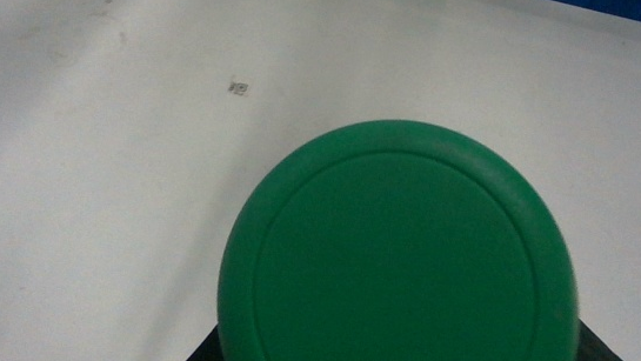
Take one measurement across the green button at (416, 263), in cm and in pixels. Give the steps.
True span ≈ 4.8 cm
Endpoints: (221, 263), (571, 263)
Span in the image = 571 - 221 = 350 px
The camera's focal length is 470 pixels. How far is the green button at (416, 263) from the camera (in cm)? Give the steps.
Depth = focal length · true span / span in the image = 470 · 4.8 / 350 = 6.4 cm
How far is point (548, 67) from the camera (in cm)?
44.2
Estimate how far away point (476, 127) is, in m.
0.383
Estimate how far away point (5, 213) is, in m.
0.279
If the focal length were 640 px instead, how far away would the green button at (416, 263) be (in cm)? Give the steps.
Depth = focal length · true span / span in the image = 640 · 4.8 / 350 = 8.8 cm
